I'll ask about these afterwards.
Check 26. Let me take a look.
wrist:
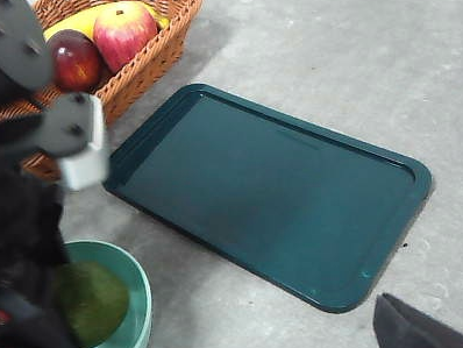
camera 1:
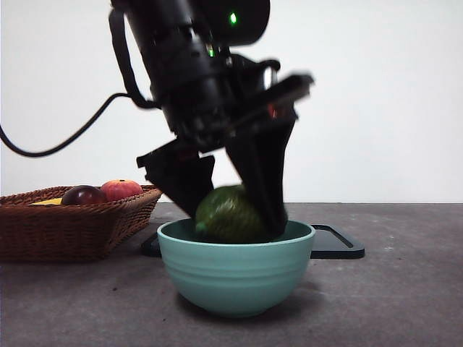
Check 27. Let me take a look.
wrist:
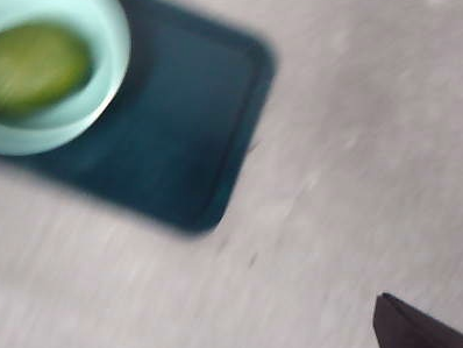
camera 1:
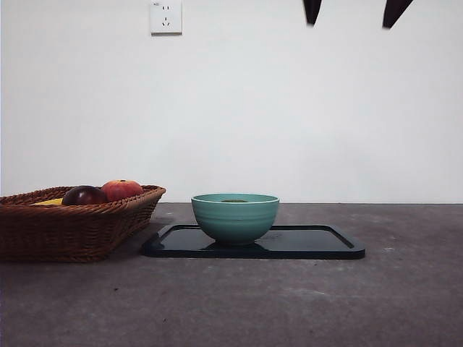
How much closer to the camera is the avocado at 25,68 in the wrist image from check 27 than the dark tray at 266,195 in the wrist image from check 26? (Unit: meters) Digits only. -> 0.140
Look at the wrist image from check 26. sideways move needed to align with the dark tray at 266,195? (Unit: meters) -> 0.074 to the right
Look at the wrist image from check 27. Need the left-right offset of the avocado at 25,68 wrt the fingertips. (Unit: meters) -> 0.095 to the left
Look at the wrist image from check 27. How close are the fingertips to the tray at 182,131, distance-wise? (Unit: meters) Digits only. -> 0.264
